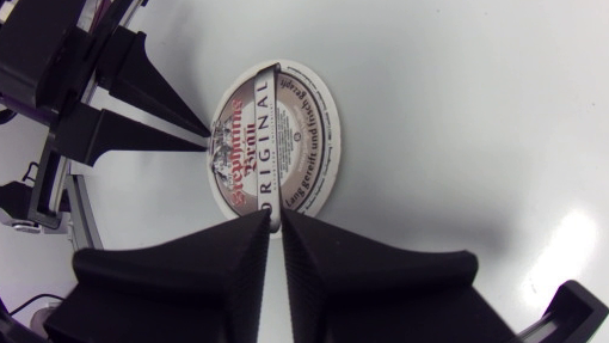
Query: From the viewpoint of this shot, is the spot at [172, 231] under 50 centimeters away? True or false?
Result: true
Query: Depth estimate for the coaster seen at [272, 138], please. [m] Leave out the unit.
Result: 0.151
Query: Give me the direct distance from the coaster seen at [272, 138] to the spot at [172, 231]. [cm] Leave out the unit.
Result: 12.8
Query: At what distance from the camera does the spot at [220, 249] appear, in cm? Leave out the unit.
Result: 6.8
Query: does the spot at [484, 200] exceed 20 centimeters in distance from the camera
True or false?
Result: false
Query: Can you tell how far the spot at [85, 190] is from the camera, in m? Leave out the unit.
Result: 0.379
